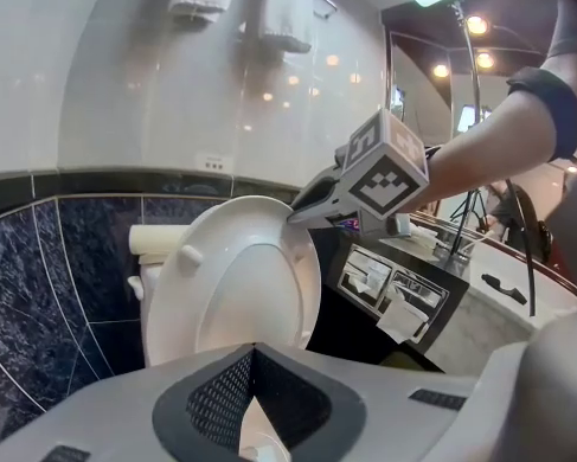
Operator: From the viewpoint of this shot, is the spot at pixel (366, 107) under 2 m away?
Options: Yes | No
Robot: Yes
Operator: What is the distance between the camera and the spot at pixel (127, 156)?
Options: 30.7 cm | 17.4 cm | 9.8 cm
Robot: 30.7 cm
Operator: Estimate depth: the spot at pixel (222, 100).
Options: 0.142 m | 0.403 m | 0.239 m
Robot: 0.403 m
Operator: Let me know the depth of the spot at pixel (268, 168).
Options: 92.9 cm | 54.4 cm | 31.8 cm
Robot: 54.4 cm
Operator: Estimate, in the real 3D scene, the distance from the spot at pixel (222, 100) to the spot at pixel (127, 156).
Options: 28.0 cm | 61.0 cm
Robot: 28.0 cm
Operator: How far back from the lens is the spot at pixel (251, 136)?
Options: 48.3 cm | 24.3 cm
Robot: 48.3 cm
